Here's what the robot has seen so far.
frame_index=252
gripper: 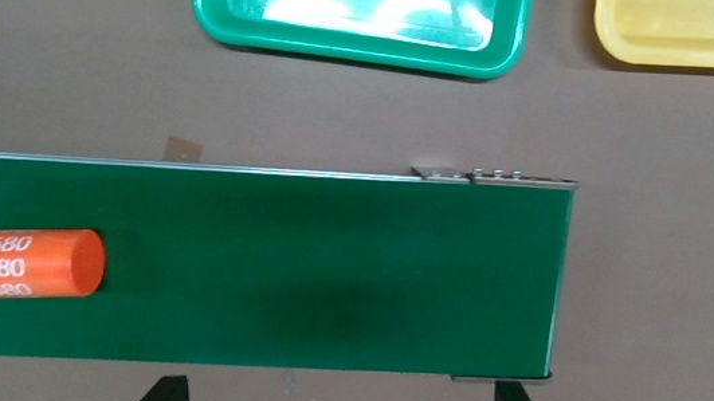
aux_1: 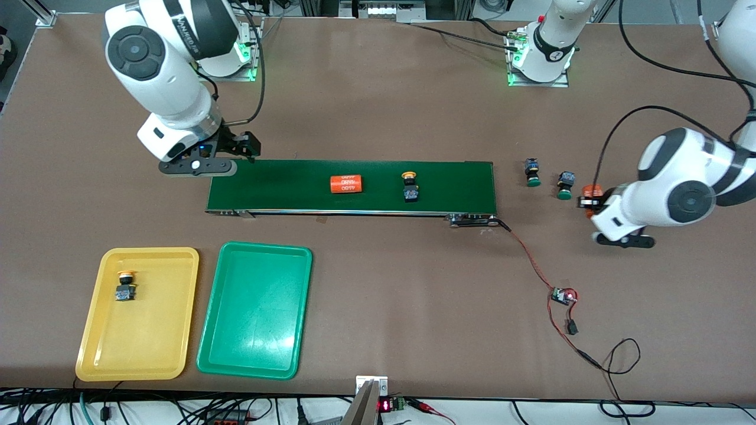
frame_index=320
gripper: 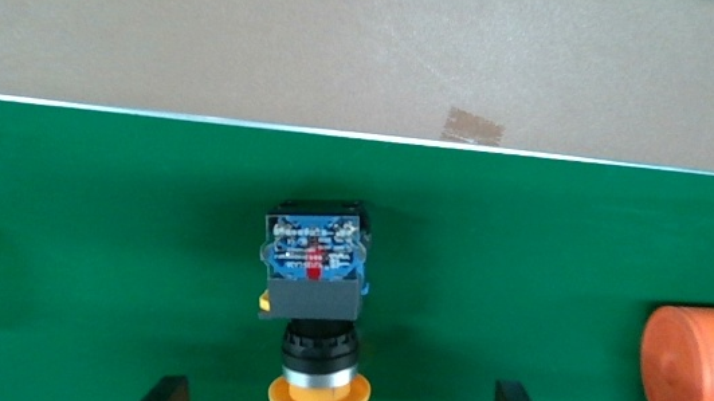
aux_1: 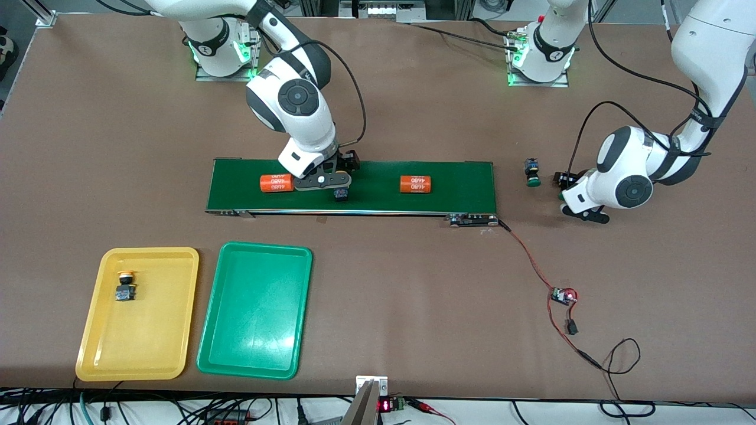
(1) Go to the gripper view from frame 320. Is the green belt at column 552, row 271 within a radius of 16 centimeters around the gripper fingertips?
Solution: yes
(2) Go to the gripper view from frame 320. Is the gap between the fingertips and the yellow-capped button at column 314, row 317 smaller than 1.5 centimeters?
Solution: no
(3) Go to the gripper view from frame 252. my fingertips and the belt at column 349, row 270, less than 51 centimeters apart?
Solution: yes
